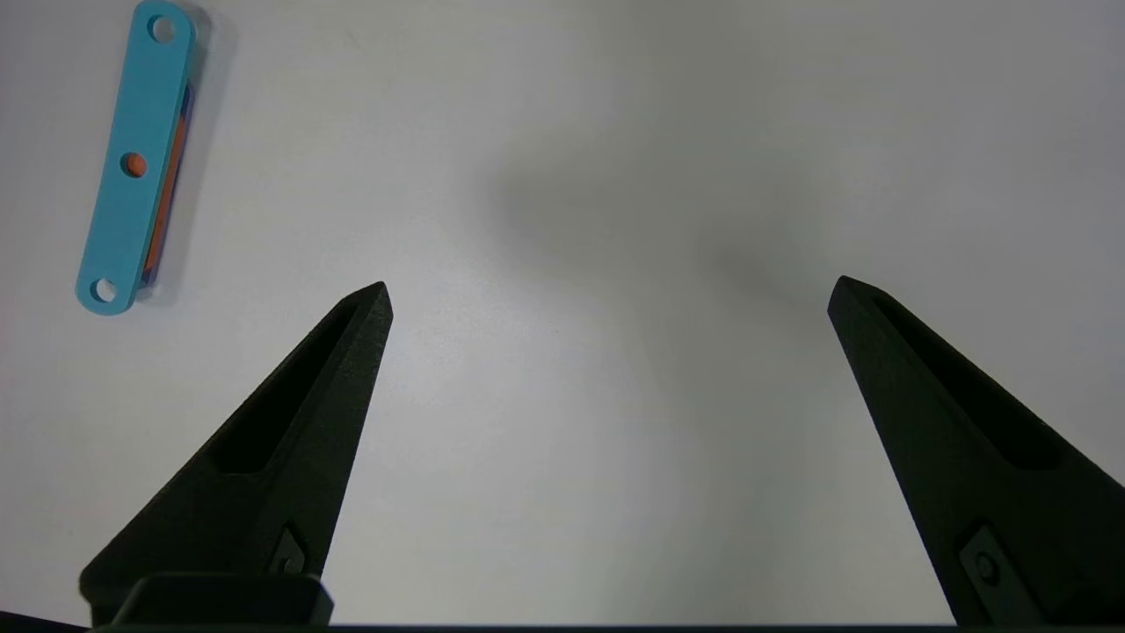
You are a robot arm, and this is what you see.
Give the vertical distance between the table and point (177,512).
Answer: It's 7.0in up.
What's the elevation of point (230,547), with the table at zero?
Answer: Its height is 7.1in.
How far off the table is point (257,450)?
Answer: Its height is 6.5in.
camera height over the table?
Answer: The camera is at 9.6in.
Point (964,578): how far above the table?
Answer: Its height is 6.8in.
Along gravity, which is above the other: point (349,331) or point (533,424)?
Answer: It's point (349,331).
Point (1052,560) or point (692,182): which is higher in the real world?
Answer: Point (1052,560) is higher.
